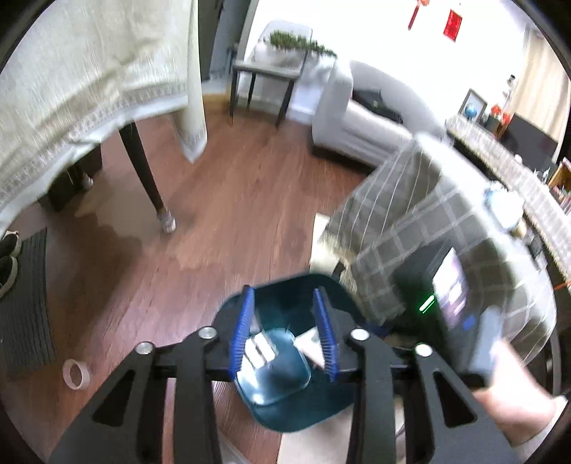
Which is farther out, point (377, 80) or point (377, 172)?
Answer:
point (377, 80)
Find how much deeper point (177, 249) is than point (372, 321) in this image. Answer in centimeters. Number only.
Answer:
33.2
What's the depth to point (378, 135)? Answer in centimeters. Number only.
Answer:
100.5
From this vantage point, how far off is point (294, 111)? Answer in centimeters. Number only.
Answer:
155.4
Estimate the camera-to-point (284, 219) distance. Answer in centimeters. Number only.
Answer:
84.0
